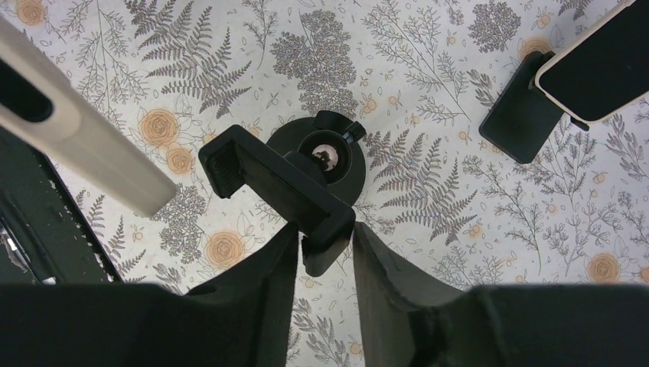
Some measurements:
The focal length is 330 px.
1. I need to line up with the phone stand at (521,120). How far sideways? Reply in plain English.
It's 8.6 in right.
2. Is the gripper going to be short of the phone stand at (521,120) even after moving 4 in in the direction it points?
yes
